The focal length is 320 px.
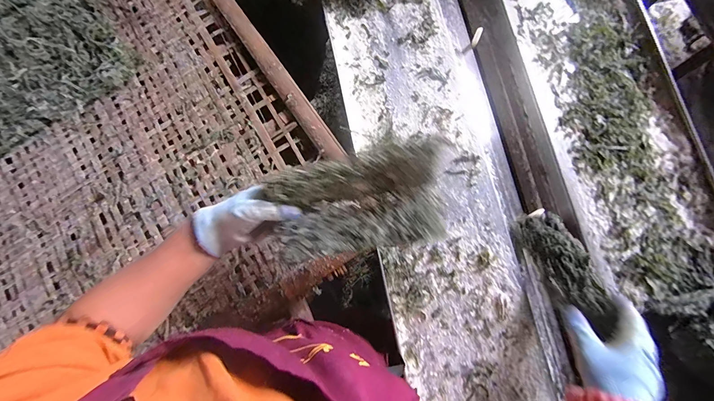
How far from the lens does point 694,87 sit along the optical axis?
1.155 metres

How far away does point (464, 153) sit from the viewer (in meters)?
0.544

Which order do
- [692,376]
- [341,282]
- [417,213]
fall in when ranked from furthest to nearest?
[341,282], [692,376], [417,213]

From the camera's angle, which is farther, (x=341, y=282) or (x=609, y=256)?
(x=341, y=282)

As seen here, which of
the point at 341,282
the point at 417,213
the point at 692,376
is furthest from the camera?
the point at 341,282

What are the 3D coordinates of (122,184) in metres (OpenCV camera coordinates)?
(-0.400, -0.028, 0.539)

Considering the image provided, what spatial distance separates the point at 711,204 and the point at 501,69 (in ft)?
1.323

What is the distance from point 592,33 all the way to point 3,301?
3.665 feet

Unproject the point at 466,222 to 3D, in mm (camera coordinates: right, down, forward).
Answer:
(182, 36, 527)

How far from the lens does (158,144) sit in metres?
0.554

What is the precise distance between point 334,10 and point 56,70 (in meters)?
0.520

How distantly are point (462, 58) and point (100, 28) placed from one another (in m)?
0.676

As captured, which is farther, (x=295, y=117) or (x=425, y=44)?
(x=425, y=44)

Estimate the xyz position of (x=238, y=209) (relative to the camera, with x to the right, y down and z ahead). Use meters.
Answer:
(-0.147, 0.011, 0.393)

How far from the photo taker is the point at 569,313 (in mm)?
398

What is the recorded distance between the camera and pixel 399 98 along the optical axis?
0.578 meters

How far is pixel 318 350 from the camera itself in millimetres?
309

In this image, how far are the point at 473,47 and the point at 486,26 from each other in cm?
4.5

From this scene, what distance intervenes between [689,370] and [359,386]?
0.559 metres

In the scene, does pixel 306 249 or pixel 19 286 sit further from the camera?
pixel 19 286

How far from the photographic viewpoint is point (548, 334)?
525 millimetres

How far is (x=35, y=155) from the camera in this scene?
0.570 meters

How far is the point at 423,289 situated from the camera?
0.513 metres
